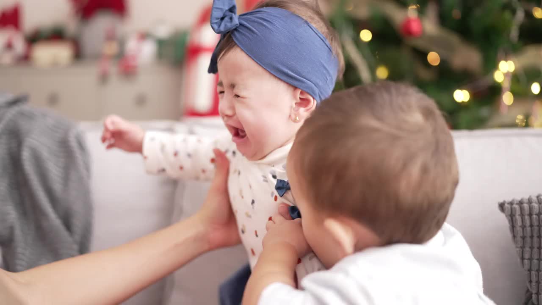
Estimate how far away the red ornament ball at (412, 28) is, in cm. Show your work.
Endpoints: (400, 27), (422, 27)
Physical span: about 10.7 cm
Span in the image = 422 - 400 = 22 px
Focal length: about 440 px
Distance from the camera = focal length * physical span / span in the image = 440 * 10.7 / 22 = 214.0 cm
